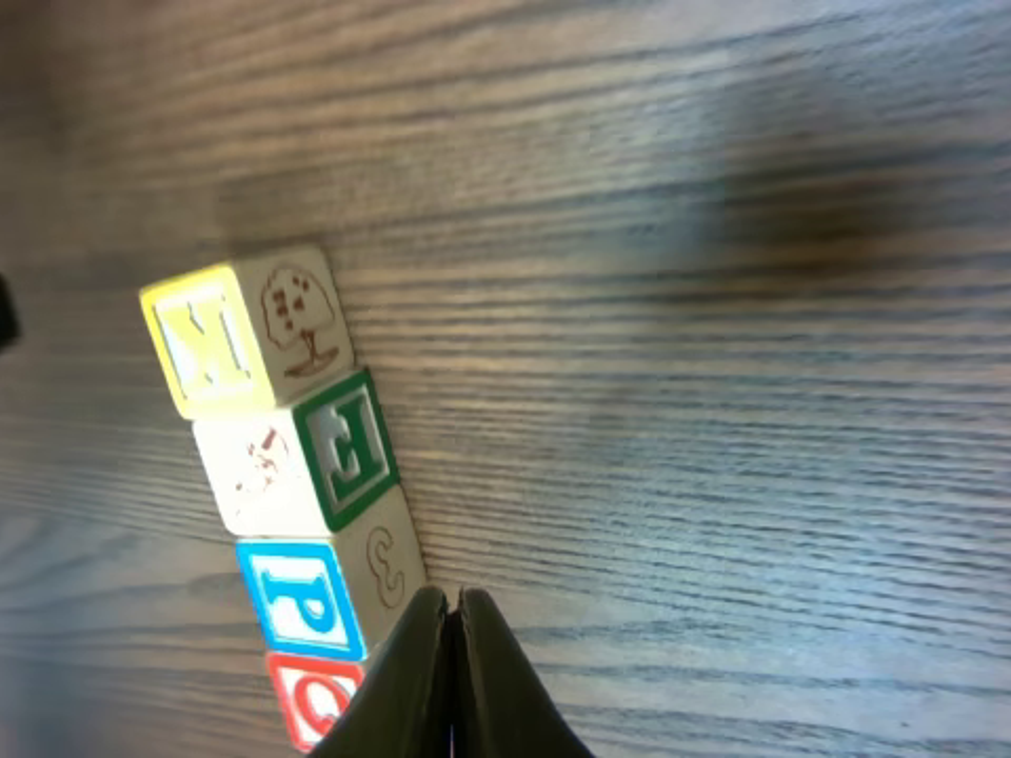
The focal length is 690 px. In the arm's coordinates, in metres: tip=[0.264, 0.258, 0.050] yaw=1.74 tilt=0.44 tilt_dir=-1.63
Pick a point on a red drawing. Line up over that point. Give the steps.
Red drawing: pixel (298, 308)
Going straight down, the gripper lands at: (568, 455)
Gap right in the image ~ -0.058 m
Gap up in the image ~ 0.029 m
Image right, in the arm's axes = (cos(yaw), sin(yaw)) = (cos(1.74), sin(1.74)) = (-0.168, 0.986)
Image up, in the arm's axes = (-sin(yaw), cos(yaw)) = (-0.986, -0.168)
Move = gap right * image right + gap up * image up = -0.058 * (-0.168, 0.986) + 0.029 * (-0.986, -0.168) = (-0.019, -0.062) m
New position = tip + move = (0.264, 0.258) + (-0.019, -0.062) = (0.245, 0.196) m
Length of the move = sqrt((-0.019)**2 + (-0.062)**2) = 0.065 m
Lined up before the move (within 0.02 m)? 0.065 >= 0.02, so no
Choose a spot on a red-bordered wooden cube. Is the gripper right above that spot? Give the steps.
Red-bordered wooden cube: pixel (316, 683)
Going straight down, the gripper lands at: (568, 455)
Gap right in the image ~ -0.050 m
Gap up in the image ~ -0.058 m
Image right, in the arm's axes = (cos(yaw), sin(yaw)) = (cos(1.74), sin(1.74)) = (-0.168, 0.986)
Image up, in the arm's axes = (-sin(yaw), cos(yaw)) = (-0.986, -0.168)
Move = gap right * image right + gap up * image up = -0.050 * (-0.168, 0.986) + (-0.058) * (-0.986, -0.168) = (0.066, -0.040) m
New position = tip + move = (0.264, 0.258) + (0.066, -0.040) = (0.330, 0.218) m
Length of the move = sqrt(0.066**2 + (-0.040)**2) = 0.077 m
Lined up (within 0.02 m)? 0.077 >= 0.02, so no
